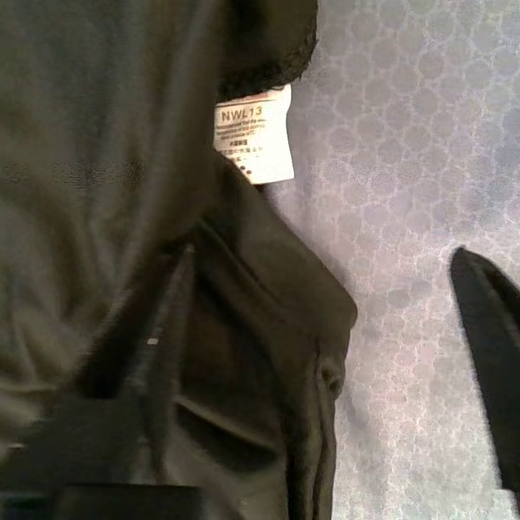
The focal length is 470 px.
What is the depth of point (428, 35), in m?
0.126
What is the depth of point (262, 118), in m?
0.135
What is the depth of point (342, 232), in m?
0.147
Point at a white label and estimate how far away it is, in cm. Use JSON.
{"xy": [255, 133], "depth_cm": 13.6}
